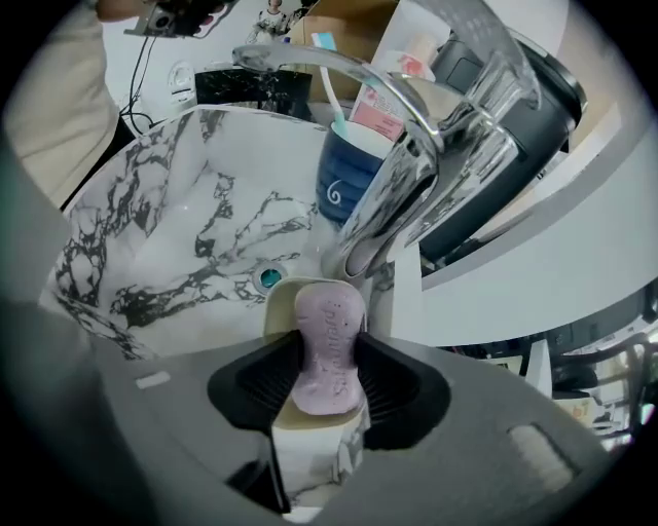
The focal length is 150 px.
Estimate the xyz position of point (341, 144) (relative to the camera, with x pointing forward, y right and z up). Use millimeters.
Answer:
(103, 10, 88)

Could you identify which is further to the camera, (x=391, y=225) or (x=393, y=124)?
(x=393, y=124)

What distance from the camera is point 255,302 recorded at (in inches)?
9.28

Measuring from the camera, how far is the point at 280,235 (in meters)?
0.30

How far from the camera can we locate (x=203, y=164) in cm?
27.8

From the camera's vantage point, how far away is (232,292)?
22.9 cm

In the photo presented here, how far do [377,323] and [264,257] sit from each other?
22.9 centimetres

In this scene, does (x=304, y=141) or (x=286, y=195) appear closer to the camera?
(x=304, y=141)

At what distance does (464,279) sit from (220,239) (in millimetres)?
542

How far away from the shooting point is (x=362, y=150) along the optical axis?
0.320 ft

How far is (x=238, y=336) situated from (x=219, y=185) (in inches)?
12.89

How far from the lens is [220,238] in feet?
0.84

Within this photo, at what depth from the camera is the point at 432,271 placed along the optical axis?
0.69m

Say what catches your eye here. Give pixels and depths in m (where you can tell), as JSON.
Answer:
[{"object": "blue cup", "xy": [350, 181], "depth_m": 0.121}, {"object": "marbled sink", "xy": [185, 237], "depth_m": 0.231}, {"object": "drain", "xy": [270, 274], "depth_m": 0.262}, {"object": "soap dish", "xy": [277, 305]}, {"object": "chrome faucet", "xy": [411, 174]}]

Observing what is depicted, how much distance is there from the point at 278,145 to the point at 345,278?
0.947 feet

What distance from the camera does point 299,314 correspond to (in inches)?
3.98

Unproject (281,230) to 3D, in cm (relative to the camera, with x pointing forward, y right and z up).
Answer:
(30.4, -9.6, 5.6)

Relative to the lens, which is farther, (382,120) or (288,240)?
(288,240)
